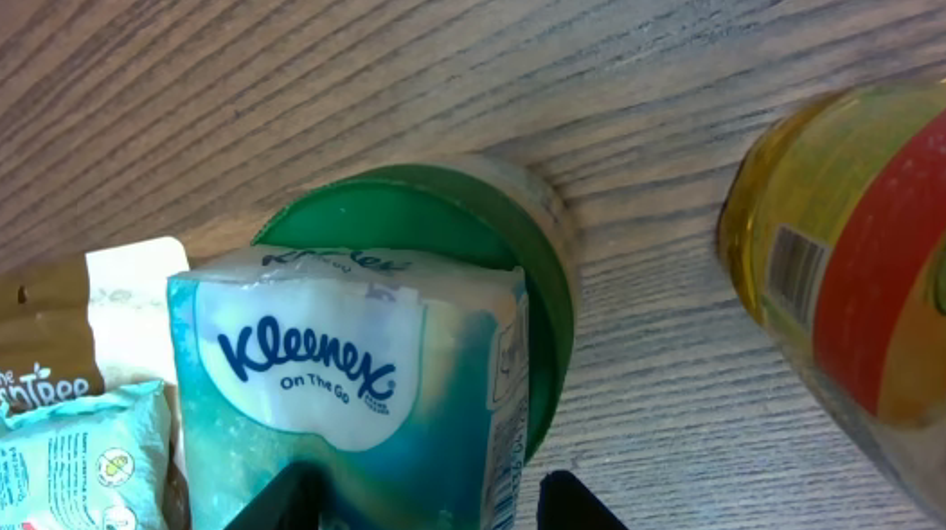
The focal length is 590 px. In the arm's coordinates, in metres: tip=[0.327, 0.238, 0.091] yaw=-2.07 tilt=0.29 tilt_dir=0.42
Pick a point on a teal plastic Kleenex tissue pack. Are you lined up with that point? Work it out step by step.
Teal plastic Kleenex tissue pack: pixel (355, 369)
Spot straight below the gripper: (445, 498)
Offset right in the image ≈ -0.011 m
Offset up in the image ≈ 0.026 m
Image right, in the arm's axes = (cos(yaw), sin(yaw)) = (cos(-2.07), sin(-2.07)) = (-0.479, -0.878)
Image up, in the arm's axes = (-sin(yaw), cos(yaw)) = (0.878, -0.479)
Move = offset right · image right + offset up · image up = -0.011 · (-0.479, -0.878) + 0.026 · (0.878, -0.479) = (0.028, -0.003) m
Target = tip + move = (0.327, 0.238) + (0.028, -0.003) = (0.355, 0.235) m
Distance to move = √(0.028² + (-0.003)²) = 0.028 m
Lined up (within 0.02 m)? 0.028 ≥ 0.02, so no
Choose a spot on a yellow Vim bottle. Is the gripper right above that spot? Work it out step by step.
Yellow Vim bottle: pixel (874, 250)
Spot straight below the gripper: (445, 498)
Offset right in the image ≈ 0.058 m
Offset up in the image ≈ 0.043 m
Image right, in the arm's axes = (cos(yaw), sin(yaw)) = (cos(-2.07), sin(-2.07)) = (-0.479, -0.878)
Image up, in the arm's axes = (-sin(yaw), cos(yaw)) = (0.878, -0.479)
Move = offset right · image right + offset up · image up = 0.058 · (-0.479, -0.878) + 0.043 · (0.878, -0.479) = (0.010, -0.072) m
Target = tip + move = (0.327, 0.238) + (0.010, -0.072) = (0.337, 0.166) m
Distance to move = √(0.010² + (-0.072)²) = 0.073 m
Lined up (within 0.02 m)? 0.073 ≥ 0.02, so no
